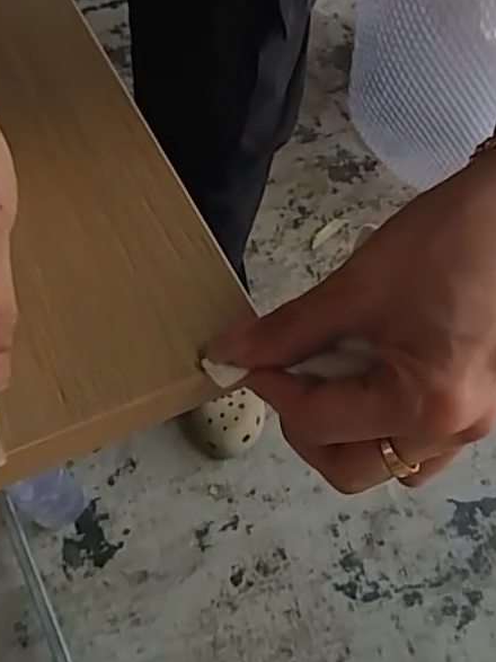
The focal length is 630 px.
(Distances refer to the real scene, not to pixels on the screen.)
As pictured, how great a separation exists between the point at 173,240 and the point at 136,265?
0.02 m

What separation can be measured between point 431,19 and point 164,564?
2.534ft

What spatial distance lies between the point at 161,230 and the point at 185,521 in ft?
2.09

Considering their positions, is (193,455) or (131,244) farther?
(193,455)

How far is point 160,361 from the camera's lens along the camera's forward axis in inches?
8.91

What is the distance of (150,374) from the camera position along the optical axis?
8.80 inches

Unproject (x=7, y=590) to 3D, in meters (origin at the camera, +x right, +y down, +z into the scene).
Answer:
(-0.291, 0.317, 0.792)

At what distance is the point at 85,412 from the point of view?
0.712 feet

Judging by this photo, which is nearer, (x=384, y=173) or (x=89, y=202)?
(x=89, y=202)

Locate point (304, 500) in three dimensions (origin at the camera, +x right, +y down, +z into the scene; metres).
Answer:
(0.077, 0.226, 0.836)

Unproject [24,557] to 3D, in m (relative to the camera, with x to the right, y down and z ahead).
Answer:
(-0.258, 0.264, 0.753)

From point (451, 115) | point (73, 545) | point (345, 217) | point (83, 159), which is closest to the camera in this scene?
point (83, 159)

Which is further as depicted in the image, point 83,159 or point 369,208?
point 369,208

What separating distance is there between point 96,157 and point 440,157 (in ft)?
2.67

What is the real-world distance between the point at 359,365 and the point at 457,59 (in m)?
0.77

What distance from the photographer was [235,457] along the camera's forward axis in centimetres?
85.5

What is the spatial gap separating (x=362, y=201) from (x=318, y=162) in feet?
0.39

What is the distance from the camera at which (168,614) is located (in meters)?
0.77

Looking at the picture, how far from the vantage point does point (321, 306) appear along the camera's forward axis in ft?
0.65

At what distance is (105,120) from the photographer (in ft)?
0.99

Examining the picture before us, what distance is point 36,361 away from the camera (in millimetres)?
228

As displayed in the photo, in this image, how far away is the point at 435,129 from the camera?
946 mm

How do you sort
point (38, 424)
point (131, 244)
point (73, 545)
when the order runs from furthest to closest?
1. point (73, 545)
2. point (131, 244)
3. point (38, 424)
